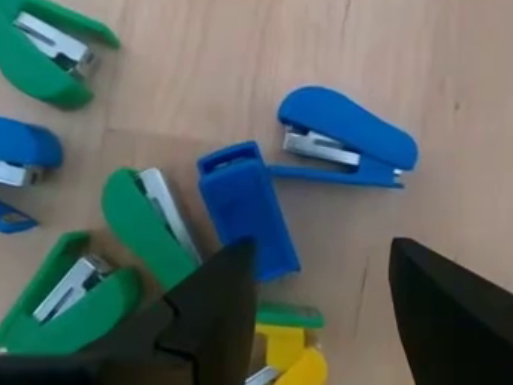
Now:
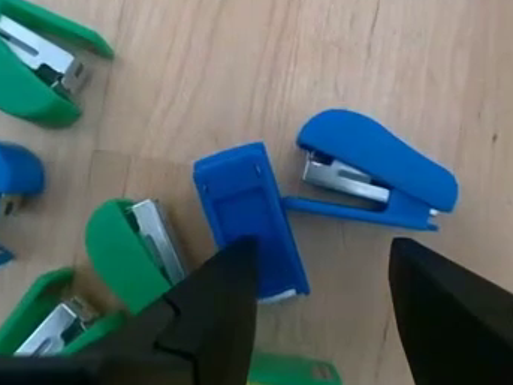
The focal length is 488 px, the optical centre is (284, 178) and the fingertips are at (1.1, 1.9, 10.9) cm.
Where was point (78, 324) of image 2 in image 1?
[96, 275]
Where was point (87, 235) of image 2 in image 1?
[103, 200]
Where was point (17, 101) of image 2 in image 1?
[38, 85]
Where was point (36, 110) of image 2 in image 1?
[55, 93]
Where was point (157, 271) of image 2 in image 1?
[164, 229]
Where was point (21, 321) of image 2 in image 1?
[48, 273]
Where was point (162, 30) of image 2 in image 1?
[161, 20]
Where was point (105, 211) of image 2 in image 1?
[117, 179]
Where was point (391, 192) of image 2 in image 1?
[360, 156]
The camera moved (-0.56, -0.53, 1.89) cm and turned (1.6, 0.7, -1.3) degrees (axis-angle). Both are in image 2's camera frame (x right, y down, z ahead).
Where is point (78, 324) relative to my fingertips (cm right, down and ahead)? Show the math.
Same point in image 1: (96, 275)
Lens distortion: small
Without the rotation = (96, 275) rotated by (-1.6, -0.7, 1.3) degrees = (86, 285)
Shift in y = 285 − 324 = -39 px
Pixels from centre = 285 − 178 = 107 px
Depth = (focal length × move down − pixels from centre × move ahead) / shift = (488 × (-0.53) − 107 × 1.89) / (-39) = (-258.64 − 202.23) / (-39) = -460.87 / (-39) = 11.8 cm
Right of the camera = (x − centre x) × depth / focal length = (78 − 284) × 11.8 / 488 = -5.0 cm
Down from the camera = (y − centre y) × depth / focal length = (324 − 178) × 11.8 / 488 = 3.5 cm
Offset = (right, down, depth) − fingertips = (-5.0, 3.5, 11.8) − (1.1, 1.9, 10.9) = (-6.1, 1.6, 0.9) cm
If I closed now, would that point be between the fingertips? no
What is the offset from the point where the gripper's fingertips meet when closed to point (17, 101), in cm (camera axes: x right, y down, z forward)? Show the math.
Same point in image 1: (38, 85)
Lens distortion: small
Without the rotation = (38, 85) rotated by (-1.6, -0.7, 1.3) degrees = (34, 93)
Shift in x = 34 − 17 = 17 px
Pixels from centre = 34 − 284 = -250 px
Depth = (focal length × move right − pixels from centre × move ahead) / shift = (488 × (-0.56) − (-250) × 1.89) / 17 = (-273.28 − (-472.5)) / 17 = 199.22 / 17 = 11.7 cm
Right of the camera = (x − centre x) × depth / focal length = (17 − 284) × 11.7 / 488 = -6.4 cm
Down from the camera = (y − centre y) × depth / focal length = (101 − 178) × 11.7 / 488 = -1.8 cm
Offset = (right, down, depth) − fingertips = (-6.4, -1.8, 11.7) − (1.1, 1.9, 10.9) = (-7.5, -3.7, 0.8) cm
If I closed now, would that point be between the fingertips? no
